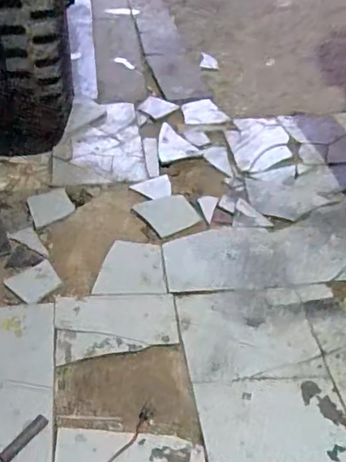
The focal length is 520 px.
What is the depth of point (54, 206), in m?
1.300
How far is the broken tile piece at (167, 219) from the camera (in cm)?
126.0
